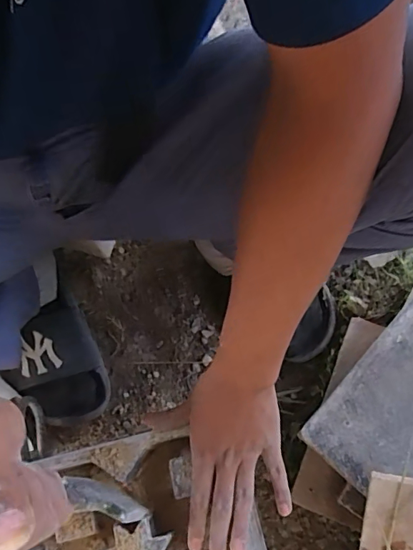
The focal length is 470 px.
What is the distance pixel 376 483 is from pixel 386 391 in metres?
0.115

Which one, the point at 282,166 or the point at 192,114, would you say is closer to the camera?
the point at 282,166

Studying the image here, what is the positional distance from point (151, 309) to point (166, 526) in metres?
0.301

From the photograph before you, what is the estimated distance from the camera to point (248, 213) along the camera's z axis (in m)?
0.326

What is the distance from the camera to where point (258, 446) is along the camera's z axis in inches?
16.77

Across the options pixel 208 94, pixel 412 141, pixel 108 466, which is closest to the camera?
pixel 412 141

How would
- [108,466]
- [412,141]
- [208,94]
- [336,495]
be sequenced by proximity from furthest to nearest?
[336,495]
[108,466]
[208,94]
[412,141]

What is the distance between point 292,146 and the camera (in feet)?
0.934

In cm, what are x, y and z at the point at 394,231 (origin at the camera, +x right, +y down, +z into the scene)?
(14.1, -3.2, 33.9)

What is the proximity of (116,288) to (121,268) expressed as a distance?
30mm

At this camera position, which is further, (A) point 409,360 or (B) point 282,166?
(A) point 409,360

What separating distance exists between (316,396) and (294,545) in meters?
0.180

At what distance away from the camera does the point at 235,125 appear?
0.397 meters

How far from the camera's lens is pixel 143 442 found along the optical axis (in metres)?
0.472

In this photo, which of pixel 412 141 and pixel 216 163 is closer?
pixel 412 141

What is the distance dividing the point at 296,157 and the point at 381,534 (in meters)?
0.378

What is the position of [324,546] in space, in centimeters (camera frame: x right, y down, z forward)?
(14.0, 32.4, 51.4)

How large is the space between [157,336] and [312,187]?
16.70 inches

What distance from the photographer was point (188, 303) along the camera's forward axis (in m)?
0.670

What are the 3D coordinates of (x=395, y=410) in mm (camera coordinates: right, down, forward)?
(218, 156, 502)

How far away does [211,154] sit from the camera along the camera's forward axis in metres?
0.417

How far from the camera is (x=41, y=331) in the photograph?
59.7 cm

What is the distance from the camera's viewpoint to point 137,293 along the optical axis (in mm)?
692
